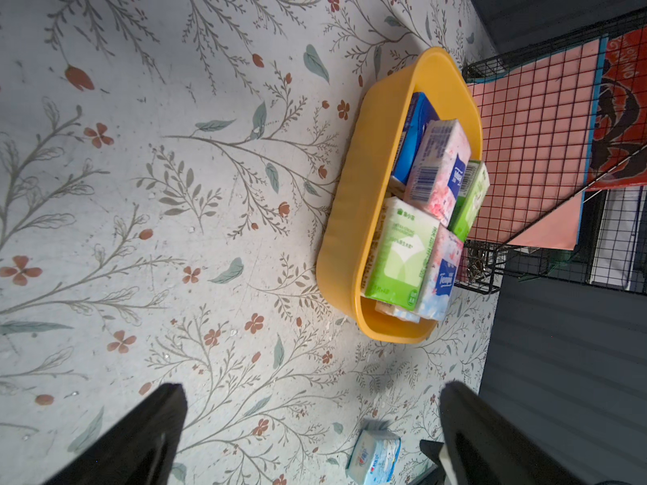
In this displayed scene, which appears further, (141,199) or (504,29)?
(504,29)

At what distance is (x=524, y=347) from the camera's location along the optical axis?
675 millimetres

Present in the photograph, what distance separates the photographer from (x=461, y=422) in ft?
0.28

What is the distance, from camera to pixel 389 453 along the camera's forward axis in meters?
0.35

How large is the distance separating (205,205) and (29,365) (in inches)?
4.87

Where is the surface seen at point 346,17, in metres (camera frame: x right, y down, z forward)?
(0.020, -0.191, 0.248)

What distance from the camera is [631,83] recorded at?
0.974ft

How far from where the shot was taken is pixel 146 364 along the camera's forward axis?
0.568 ft

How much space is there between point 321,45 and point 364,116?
0.07m

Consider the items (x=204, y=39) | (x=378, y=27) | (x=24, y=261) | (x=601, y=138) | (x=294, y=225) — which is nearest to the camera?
(x=24, y=261)

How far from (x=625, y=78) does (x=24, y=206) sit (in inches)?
20.09

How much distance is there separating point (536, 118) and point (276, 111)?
32.7cm

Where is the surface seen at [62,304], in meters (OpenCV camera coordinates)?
(-0.144, 0.032, 0.141)

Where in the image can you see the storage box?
(344, 218)

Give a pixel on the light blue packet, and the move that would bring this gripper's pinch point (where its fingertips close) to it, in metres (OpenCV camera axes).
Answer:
(374,458), offset (0.065, 0.189, 0.231)

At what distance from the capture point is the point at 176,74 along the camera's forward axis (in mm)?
163

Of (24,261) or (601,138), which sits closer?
(24,261)

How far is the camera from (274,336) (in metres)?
0.24

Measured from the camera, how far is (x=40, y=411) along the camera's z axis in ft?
0.46
